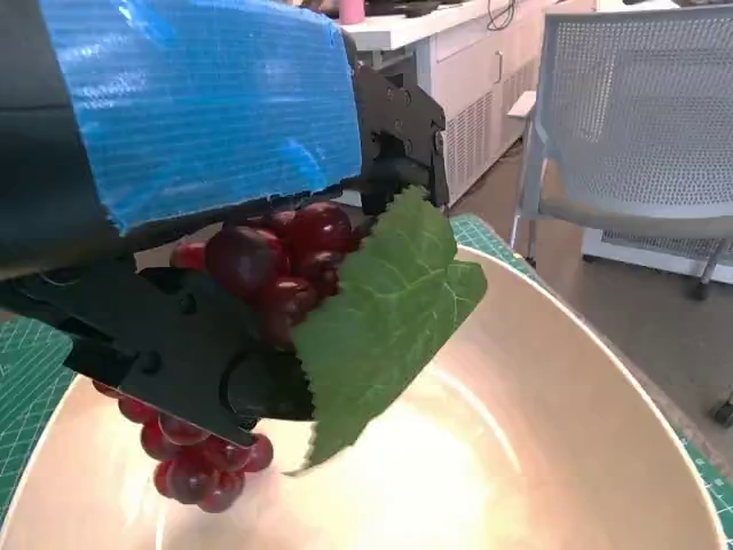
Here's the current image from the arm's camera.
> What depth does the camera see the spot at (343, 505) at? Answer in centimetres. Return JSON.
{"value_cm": 20.1}
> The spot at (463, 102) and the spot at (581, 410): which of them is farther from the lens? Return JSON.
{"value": "spot at (463, 102)"}
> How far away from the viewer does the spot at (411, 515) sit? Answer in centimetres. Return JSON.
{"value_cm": 19.4}
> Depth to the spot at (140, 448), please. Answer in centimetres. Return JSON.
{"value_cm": 21.2}
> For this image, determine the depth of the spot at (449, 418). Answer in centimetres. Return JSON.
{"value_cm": 23.4}
